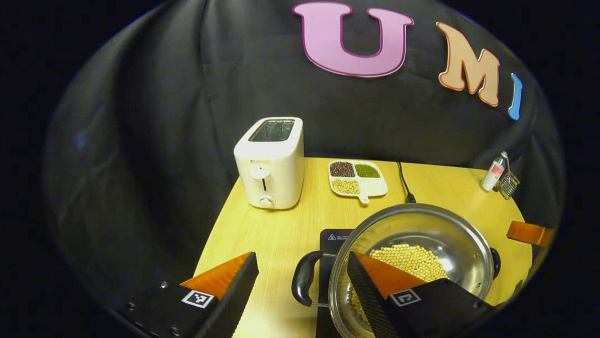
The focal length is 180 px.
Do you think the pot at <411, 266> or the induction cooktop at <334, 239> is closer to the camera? The pot
